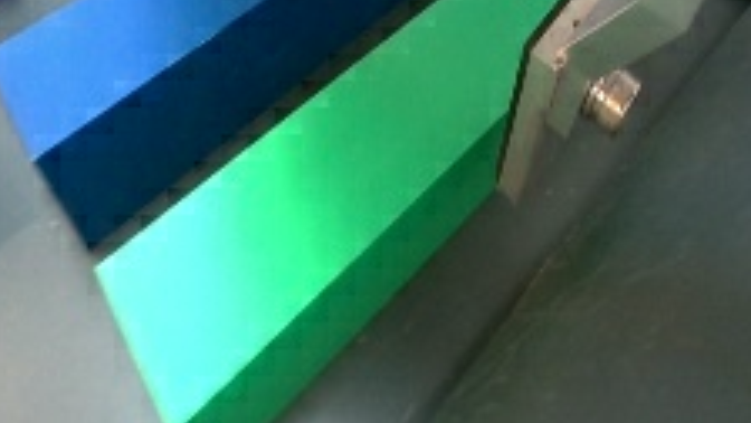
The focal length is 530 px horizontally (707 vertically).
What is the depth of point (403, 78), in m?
0.153
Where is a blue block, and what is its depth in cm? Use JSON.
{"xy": [122, 92], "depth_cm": 14.6}
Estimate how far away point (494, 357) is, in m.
0.142
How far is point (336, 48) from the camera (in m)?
0.205
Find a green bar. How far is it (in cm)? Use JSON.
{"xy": [239, 293], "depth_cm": 12.1}
